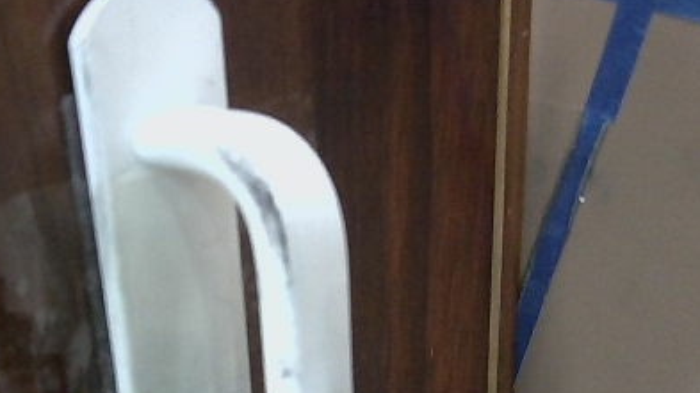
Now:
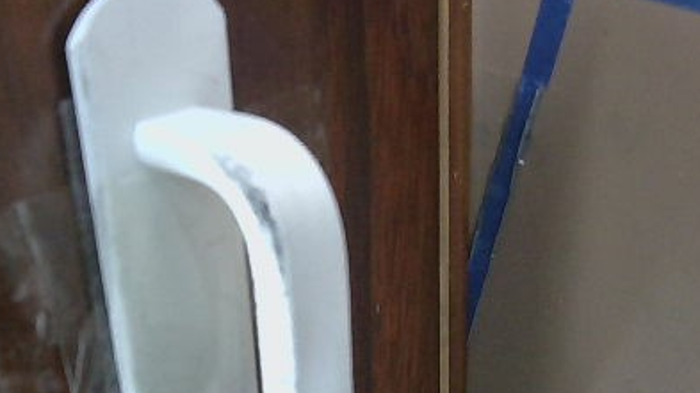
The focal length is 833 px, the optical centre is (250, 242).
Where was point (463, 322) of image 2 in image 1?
[511, 368]
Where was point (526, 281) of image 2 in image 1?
[582, 326]
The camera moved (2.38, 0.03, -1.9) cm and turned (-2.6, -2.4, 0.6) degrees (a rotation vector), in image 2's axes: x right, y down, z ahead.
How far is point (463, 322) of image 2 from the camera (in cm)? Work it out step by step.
Match in image 1: (511, 368)
Lens distortion: small
Corrected for the turn = (511, 368) rotated by (2.6, 2.4, -0.6) degrees = (549, 328)
Parallax in x = 549 - 463 = 86 px
Pixels from centre = 549 - 250 = 299 px
Depth = (focal length * move right - pixels from centre * move ahead) / parallax = (833 * 2.38 - 299 * (-1.9)) / 86 = (1982.54 - (-568.1)) / 86 = 2550.64 / 86 = 29.7 cm
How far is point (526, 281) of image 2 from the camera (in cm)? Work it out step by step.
Match in image 1: (582, 326)
Lens distortion: small
Corrected for the turn = (582, 326) rotated by (2.6, 2.4, -0.6) degrees = (623, 285)
Parallax in x = 623 - 526 = 97 px
Pixels from centre = 623 - 250 = 373 px
Depth = (focal length * move right - pixels from centre * move ahead) / parallax = (833 * 2.38 - 373 * (-1.9)) / 97 = (1982.54 - (-708.7)) / 97 = 2691.24 / 97 = 27.7 cm
